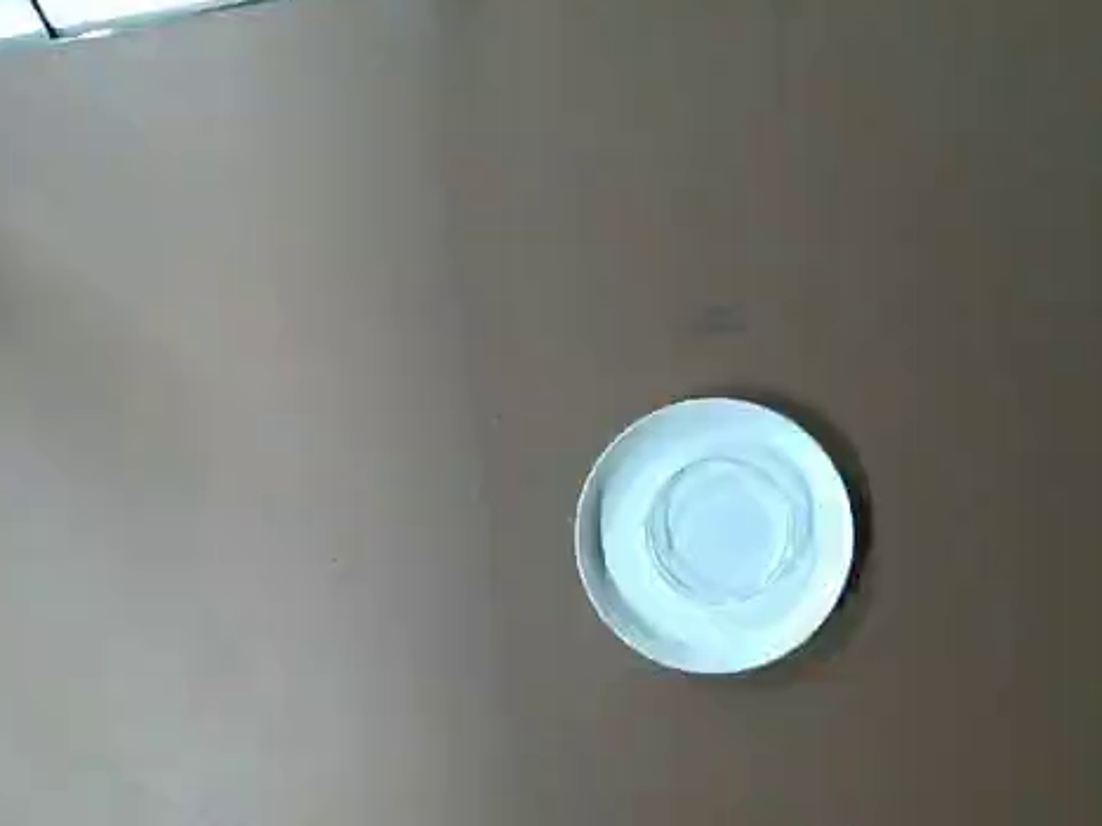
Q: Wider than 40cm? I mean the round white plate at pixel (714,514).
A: No
